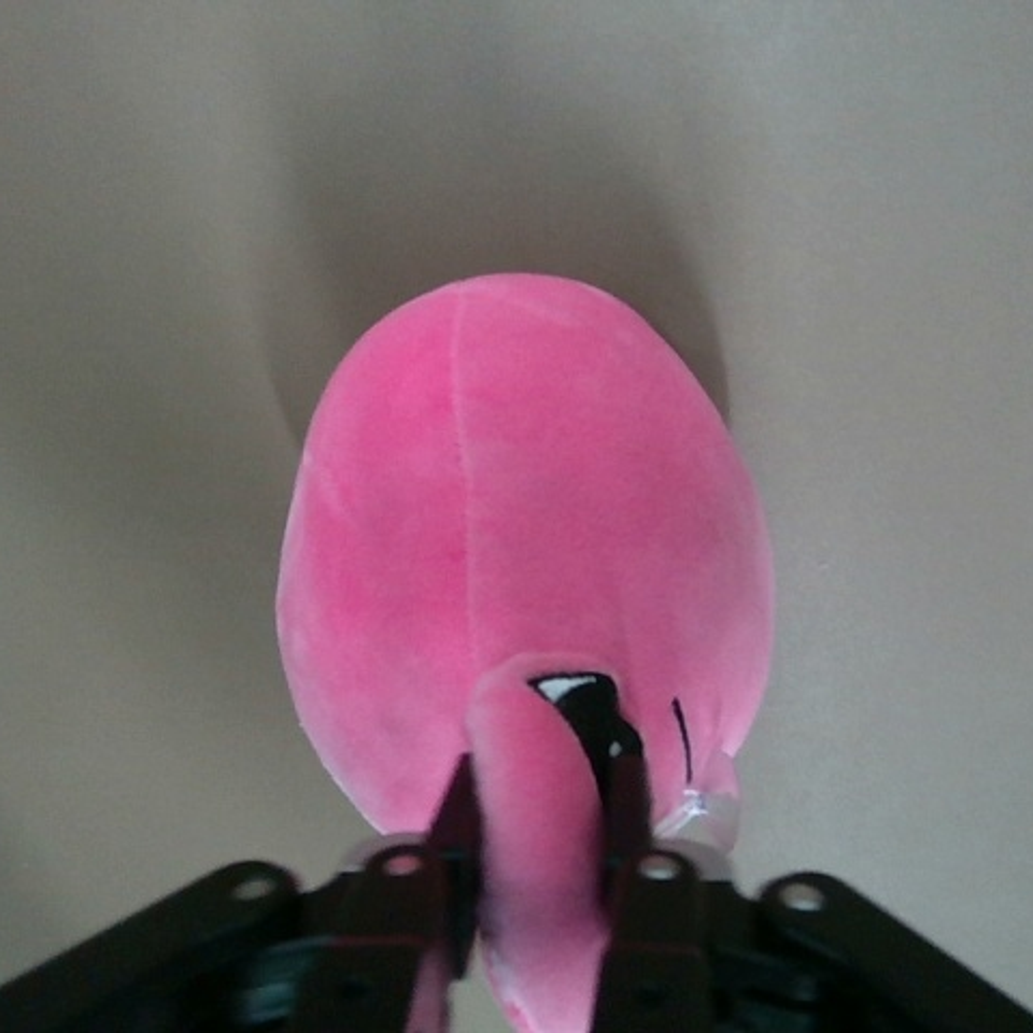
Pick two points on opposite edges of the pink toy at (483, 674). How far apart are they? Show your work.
True span ≈ 12.8 cm
Edges: (339, 780), (750, 479)
Span in the image = √((750 − 339)² + (780 − 479)²) = 509 px
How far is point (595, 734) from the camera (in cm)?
15.4
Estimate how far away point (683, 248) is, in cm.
25.3
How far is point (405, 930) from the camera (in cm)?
10.4
